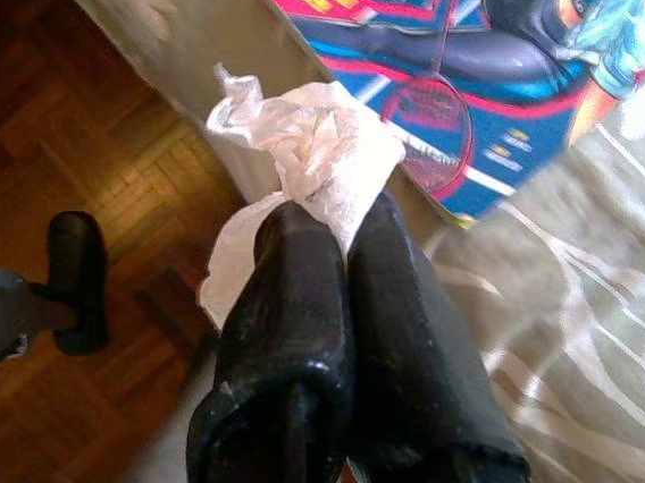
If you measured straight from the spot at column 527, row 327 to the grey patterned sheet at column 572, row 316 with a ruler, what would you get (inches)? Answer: Approx. 0.9 inches.
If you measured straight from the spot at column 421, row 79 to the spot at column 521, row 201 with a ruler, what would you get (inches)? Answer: Approx. 2.8 inches.
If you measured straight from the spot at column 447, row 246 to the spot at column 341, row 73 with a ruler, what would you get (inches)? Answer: Approx. 3.8 inches.
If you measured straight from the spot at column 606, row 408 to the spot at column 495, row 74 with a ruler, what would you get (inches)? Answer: Approx. 7.1 inches.
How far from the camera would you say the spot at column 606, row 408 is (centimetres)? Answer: Approx. 23.7 centimetres.
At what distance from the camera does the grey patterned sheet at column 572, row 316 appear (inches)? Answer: Approx. 8.9 inches.
